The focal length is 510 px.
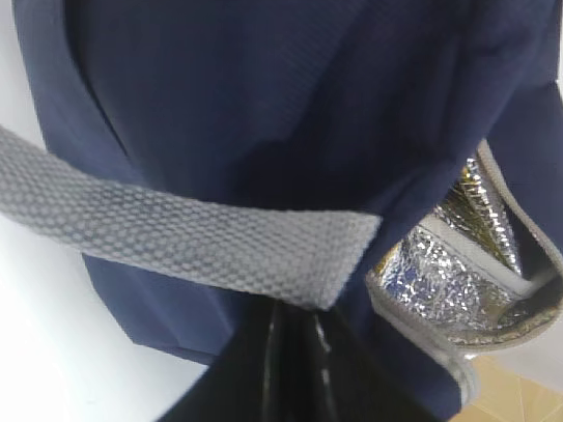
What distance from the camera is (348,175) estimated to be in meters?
0.115

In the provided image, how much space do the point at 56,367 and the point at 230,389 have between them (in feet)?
0.674

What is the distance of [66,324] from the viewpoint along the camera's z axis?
0.250m

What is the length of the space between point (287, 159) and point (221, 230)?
2.4 cm

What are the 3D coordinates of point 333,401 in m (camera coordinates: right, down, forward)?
(0.007, 0.027, 0.074)

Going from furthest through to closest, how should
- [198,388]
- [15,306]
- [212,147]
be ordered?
[15,306] > [212,147] > [198,388]

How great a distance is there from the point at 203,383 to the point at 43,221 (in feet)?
0.145

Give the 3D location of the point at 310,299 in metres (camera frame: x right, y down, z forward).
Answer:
(0.006, 0.017, 0.100)

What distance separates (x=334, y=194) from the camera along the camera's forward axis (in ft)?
0.377

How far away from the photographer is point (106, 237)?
0.098 meters

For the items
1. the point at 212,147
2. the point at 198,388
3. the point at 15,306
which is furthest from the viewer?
the point at 15,306

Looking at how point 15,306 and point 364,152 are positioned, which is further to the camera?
point 15,306

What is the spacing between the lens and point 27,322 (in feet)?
0.789

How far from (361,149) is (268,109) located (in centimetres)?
2.3

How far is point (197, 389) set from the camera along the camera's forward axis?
0.078 m

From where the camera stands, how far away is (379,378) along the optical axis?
80mm

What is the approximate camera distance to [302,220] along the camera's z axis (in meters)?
0.104

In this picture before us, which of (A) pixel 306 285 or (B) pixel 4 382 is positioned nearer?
(A) pixel 306 285

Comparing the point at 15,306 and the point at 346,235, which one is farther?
the point at 15,306

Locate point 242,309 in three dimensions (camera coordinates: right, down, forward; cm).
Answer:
(-0.8, 2.1, 10.8)

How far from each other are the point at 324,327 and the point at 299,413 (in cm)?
1.5

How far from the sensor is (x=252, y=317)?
0.327 feet
